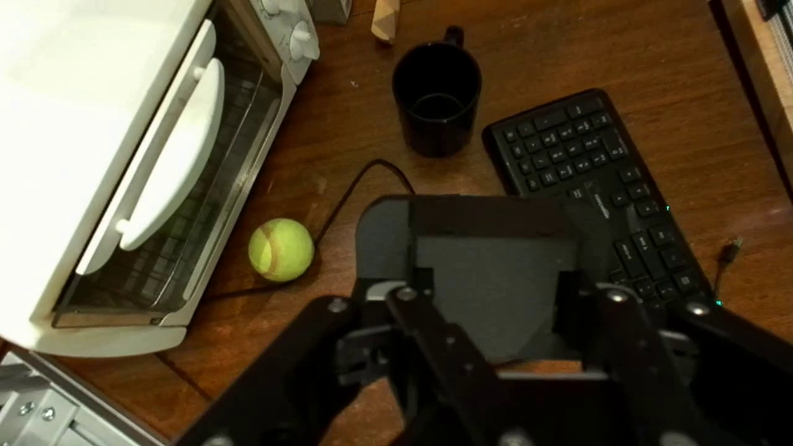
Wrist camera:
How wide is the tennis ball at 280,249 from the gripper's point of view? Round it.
Roughly 0.06 m.

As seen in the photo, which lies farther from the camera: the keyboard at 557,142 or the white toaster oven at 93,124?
The keyboard.

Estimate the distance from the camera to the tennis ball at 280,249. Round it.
Roughly 0.43 m.

